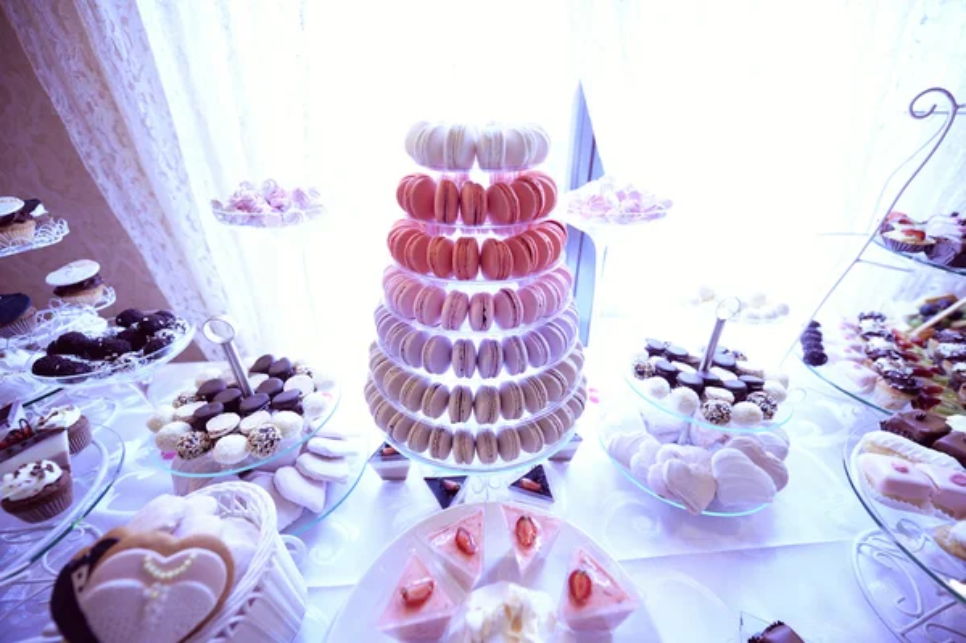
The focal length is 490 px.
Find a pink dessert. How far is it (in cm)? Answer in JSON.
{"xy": [593, 597], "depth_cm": 41.9}
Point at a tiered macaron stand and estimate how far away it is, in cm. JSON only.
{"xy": [696, 421], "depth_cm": 55.4}
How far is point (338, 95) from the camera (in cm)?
61.7
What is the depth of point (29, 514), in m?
0.45
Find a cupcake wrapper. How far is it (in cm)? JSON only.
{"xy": [49, 506], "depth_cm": 45.1}
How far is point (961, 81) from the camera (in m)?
0.68
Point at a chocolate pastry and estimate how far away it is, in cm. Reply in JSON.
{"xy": [916, 426], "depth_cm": 51.6}
